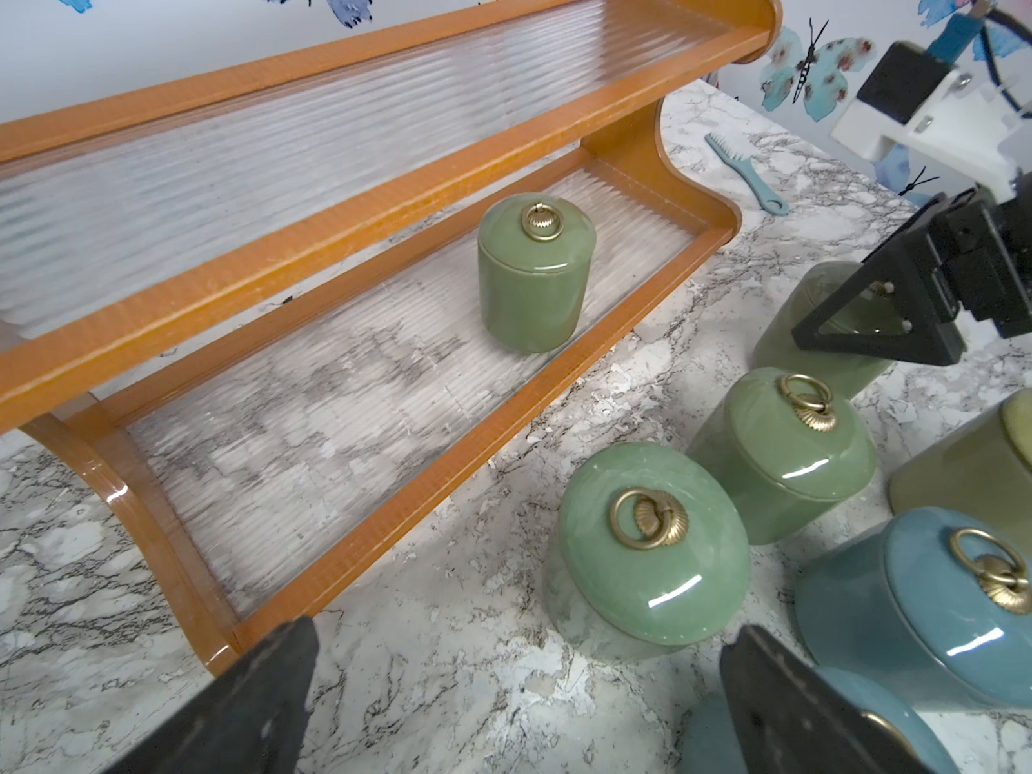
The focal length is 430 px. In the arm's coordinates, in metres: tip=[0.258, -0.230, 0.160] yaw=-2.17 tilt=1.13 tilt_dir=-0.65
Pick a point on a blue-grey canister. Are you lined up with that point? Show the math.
Blue-grey canister: pixel (924, 608)
Where the gripper would land if lowered vertically: (489, 701)
Gap right in the image ≈ 0.176 m
Gap up in the image ≈ 0.024 m
Image right, in the arm's axes = (cos(yaw), sin(yaw)) = (cos(-2.17), sin(-2.17)) = (-0.564, -0.826)
Image up, in the arm's axes = (-sin(yaw), cos(yaw)) = (0.826, -0.564)
Move = gap right × image right + gap up × image up = 0.176 × (-0.564, -0.826) + 0.024 × (0.826, -0.564) = (-0.079, -0.159) m
Target = tip + move = (0.258, -0.230) + (-0.079, -0.159) = (0.179, -0.389) m
Distance to move = √((-0.079)² + (-0.159)²) = 0.178 m
Lined up (within 0.02 m)? 0.178 ≥ 0.02, so no
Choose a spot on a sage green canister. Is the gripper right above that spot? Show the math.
Sage green canister: pixel (1027, 453)
Where the gripper would land if lowered vertically: (489, 701)
Gap right in the image ≈ 0.261 m
Gap up in the image ≈ 0.090 m
Image right, in the arm's axes = (cos(yaw), sin(yaw)) = (cos(-2.17), sin(-2.17)) = (-0.564, -0.826)
Image up, in the arm's axes = (-sin(yaw), cos(yaw)) = (0.826, -0.564)
Move = gap right × image right + gap up × image up = 0.261 × (-0.564, -0.826) + 0.090 × (0.826, -0.564) = (-0.073, -0.266) m
Target = tip + move = (0.258, -0.230) + (-0.073, -0.266) = (0.185, -0.496) m
Distance to move = √((-0.073)² + (-0.266)²) = 0.276 m
Lined up (within 0.02 m)? 0.276 ≥ 0.02, so no
